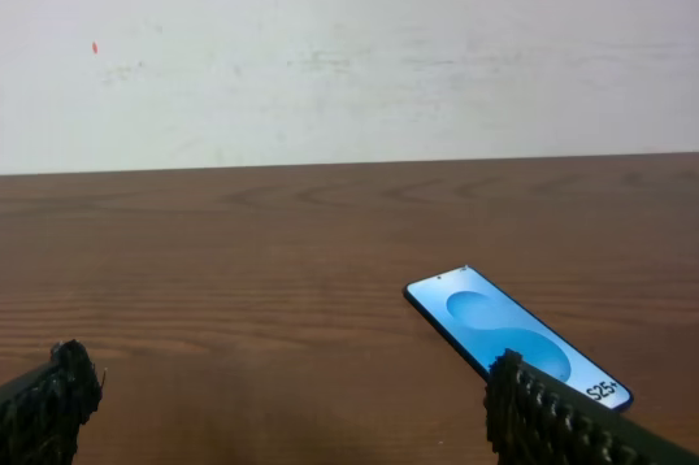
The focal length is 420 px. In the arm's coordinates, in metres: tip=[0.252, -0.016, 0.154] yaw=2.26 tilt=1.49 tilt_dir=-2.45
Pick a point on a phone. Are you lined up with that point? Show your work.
Phone: pixel (476, 316)
Where the gripper would land, going straight down: below the image
Gap right in the image ≈ 0.146 m
Gap up in the image ≈ 0.188 m
Image right, in the arm's axes = (cos(yaw), sin(yaw)) = (cos(2.26), sin(2.26)) = (-0.636, 0.772)
Image up, in the arm's axes = (-sin(yaw), cos(yaw)) = (-0.772, -0.636)
Move = gap right × image right + gap up × image up = 0.146 × (-0.636, 0.772) + 0.188 × (-0.772, -0.636) = (-0.238, -0.007) m
Target = tip + move = (0.252, -0.016) + (-0.238, -0.007) = (0.014, -0.023) m
Distance to move = √((-0.238)² + (-0.007)²) = 0.238 m
Lined up (within 0.02 m)? 0.238 ≥ 0.02, so no
